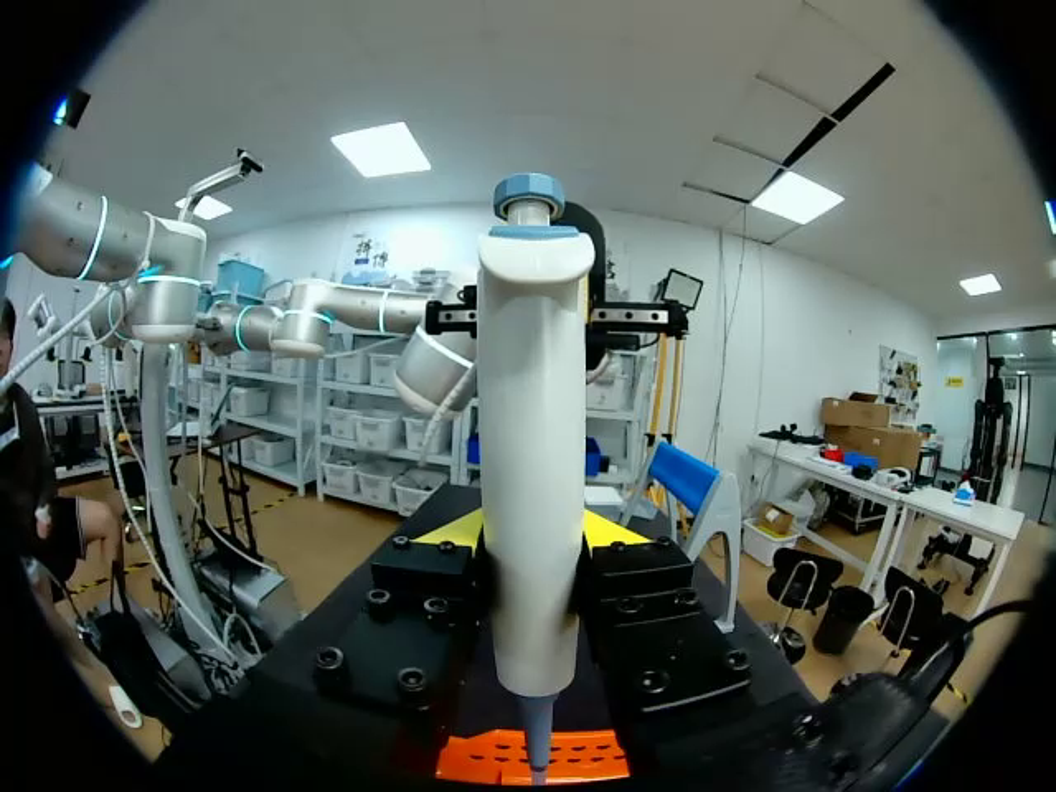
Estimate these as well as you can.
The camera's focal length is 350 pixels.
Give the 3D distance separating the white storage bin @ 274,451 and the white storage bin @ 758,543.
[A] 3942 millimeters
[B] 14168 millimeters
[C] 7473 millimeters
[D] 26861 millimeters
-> A
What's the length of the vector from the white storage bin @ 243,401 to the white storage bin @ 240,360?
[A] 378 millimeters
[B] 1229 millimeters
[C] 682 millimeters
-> A
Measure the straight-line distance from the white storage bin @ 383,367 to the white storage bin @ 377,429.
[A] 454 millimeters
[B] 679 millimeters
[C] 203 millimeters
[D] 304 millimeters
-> A
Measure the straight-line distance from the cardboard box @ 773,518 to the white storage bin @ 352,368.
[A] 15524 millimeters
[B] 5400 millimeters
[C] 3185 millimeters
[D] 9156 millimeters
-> C
